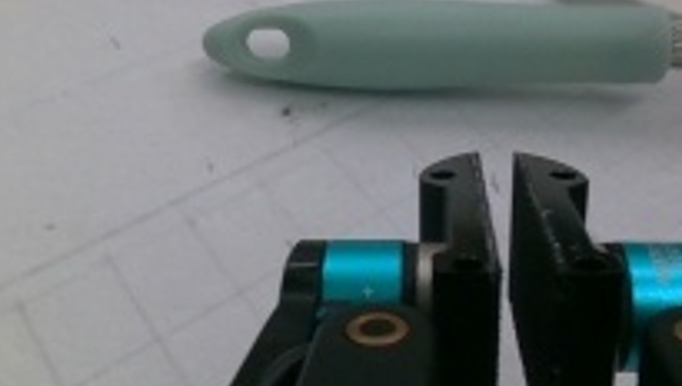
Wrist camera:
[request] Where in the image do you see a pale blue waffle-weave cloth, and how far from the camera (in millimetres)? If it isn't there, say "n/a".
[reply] n/a
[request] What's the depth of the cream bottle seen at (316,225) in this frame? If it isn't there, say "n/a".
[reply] n/a
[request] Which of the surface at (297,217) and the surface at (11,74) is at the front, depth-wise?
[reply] The surface at (297,217).
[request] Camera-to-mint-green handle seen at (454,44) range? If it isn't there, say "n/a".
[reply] 195 millimeters.
